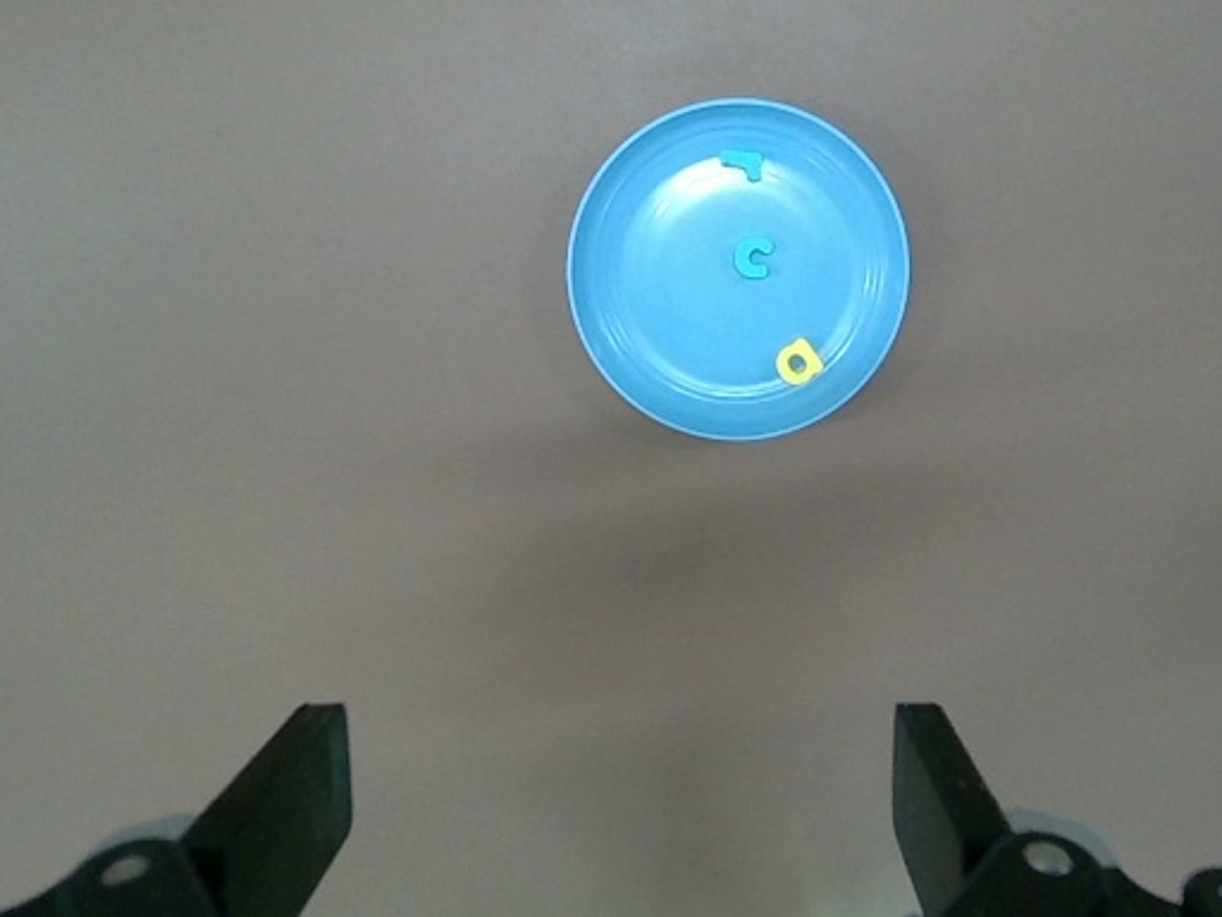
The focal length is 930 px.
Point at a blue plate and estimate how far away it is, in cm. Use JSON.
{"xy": [736, 237], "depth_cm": 54.9}
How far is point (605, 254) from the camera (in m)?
0.545
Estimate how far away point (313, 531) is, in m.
0.594
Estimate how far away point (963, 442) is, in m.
0.576
